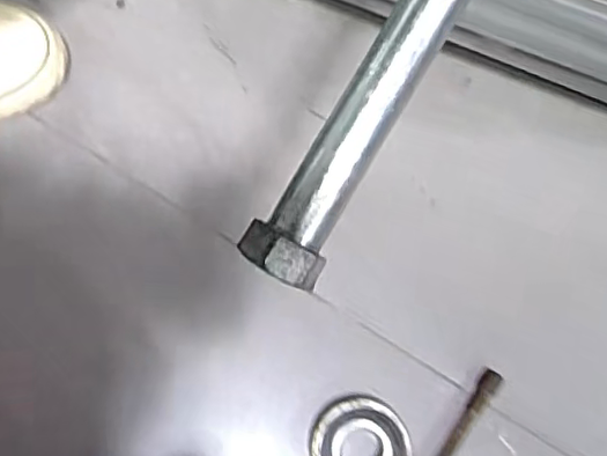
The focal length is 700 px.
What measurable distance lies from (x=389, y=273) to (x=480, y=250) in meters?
0.072

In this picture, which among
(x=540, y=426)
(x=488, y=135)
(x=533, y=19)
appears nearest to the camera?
(x=533, y=19)

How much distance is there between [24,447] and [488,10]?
0.429 m

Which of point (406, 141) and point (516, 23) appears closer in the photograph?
point (516, 23)

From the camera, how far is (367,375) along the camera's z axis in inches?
19.76

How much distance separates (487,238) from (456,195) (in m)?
0.041

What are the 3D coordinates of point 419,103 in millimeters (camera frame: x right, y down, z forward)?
(93, -100, 570)

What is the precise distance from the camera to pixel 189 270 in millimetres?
532

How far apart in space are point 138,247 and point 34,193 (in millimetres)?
88

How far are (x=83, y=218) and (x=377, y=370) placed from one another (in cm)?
24.9

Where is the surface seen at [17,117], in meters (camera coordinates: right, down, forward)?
(-0.220, -0.085, 0.543)

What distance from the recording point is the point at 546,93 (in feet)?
1.865

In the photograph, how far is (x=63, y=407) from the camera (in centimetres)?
50.7

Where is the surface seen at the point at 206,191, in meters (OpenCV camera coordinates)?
(-0.074, -0.028, 0.538)

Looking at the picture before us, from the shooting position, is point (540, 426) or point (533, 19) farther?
point (540, 426)

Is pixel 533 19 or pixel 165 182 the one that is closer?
pixel 533 19

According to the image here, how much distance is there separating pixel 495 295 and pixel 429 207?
83mm

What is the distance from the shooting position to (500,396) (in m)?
0.495

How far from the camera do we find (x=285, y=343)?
1.688 feet

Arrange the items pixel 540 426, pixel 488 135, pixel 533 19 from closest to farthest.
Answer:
pixel 533 19 → pixel 540 426 → pixel 488 135

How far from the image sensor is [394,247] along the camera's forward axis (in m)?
0.540

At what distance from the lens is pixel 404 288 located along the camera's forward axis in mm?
529

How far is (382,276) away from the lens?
0.532 meters
